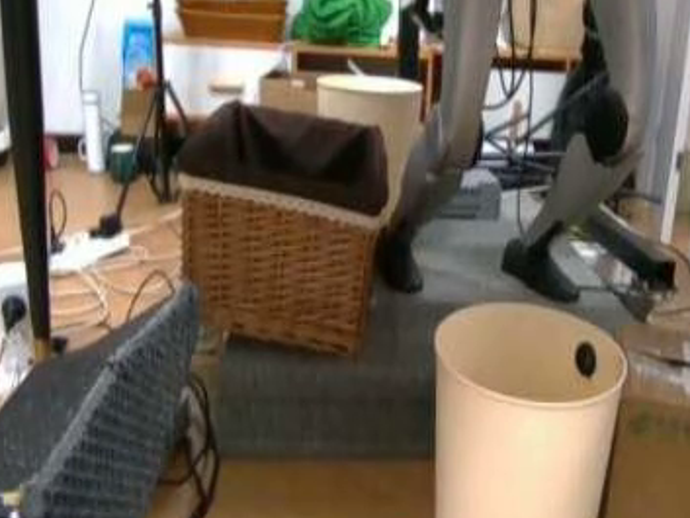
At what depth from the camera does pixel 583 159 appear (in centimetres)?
115.7

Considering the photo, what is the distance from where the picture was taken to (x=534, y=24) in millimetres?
2246

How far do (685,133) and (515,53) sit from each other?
2.160 feet

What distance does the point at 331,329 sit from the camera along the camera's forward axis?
1.02 meters

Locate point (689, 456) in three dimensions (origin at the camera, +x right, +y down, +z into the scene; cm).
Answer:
(42.4, 18.2, 73.4)

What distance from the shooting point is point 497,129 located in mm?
2332

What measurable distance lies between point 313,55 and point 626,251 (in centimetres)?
128.3

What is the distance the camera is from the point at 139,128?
2.40 meters

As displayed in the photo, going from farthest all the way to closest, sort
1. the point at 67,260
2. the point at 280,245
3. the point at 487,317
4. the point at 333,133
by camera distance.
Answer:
the point at 67,260 → the point at 333,133 → the point at 280,245 → the point at 487,317

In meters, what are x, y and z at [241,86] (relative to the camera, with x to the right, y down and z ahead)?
(-0.366, -0.462, 2.351)

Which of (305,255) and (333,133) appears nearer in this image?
(305,255)

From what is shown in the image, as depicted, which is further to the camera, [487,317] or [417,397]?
[417,397]

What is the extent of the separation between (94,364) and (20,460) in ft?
0.06

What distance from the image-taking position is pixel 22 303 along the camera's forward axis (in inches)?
45.03

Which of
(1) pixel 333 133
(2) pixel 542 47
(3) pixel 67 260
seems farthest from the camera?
(2) pixel 542 47

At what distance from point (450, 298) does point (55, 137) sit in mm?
2016

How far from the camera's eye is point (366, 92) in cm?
136.6

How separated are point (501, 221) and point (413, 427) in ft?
2.60

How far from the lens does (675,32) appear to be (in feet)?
6.56

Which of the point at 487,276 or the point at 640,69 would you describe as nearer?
the point at 640,69

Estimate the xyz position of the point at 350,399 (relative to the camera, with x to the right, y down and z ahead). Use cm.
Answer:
(1.1, 16.7, 100.1)

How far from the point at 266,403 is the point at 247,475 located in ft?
0.29

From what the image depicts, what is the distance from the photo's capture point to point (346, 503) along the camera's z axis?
931mm
